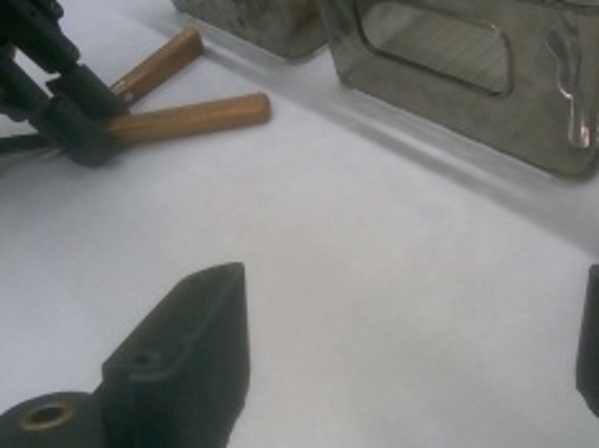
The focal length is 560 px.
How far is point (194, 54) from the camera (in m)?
0.35
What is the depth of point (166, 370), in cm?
6.6
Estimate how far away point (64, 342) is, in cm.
23.0
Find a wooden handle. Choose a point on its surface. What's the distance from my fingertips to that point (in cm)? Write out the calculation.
Where the fingertips would meet: pixel (407, 294), depth ≈ 11.2 cm
Wooden handle: pixel (235, 113), depth ≈ 29.5 cm
Ahead = object depth - fingertip depth = 29.5 - 11.2 = 18.3 cm
Right of the fingertips ≈ -7.7 cm
Down from the fingertips ≈ -8.6 cm
Total distance = √(ahead² + right² + down²) = √(18.3² + (-7.7)² + (-8.6)²) = 21.6 cm
